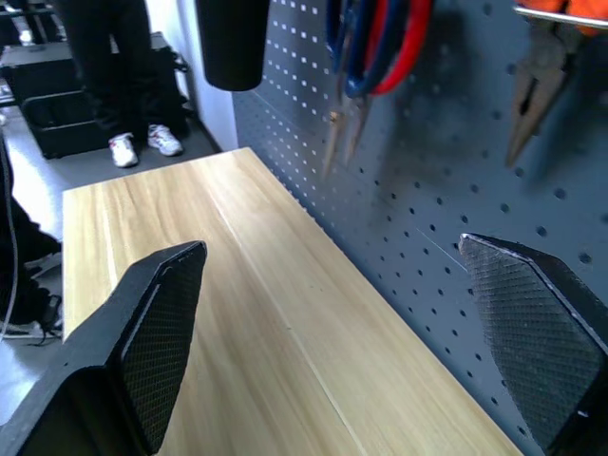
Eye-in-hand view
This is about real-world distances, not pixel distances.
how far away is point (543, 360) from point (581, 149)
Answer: About 142 millimetres.
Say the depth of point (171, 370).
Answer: About 76 millimetres.
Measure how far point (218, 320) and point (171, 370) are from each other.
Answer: About 299 millimetres.
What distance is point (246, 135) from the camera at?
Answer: About 682 millimetres.
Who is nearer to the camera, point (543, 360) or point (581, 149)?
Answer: Point (543, 360).
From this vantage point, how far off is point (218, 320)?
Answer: About 363 millimetres.
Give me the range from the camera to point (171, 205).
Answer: About 524 millimetres.
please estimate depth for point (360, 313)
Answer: About 364 millimetres.
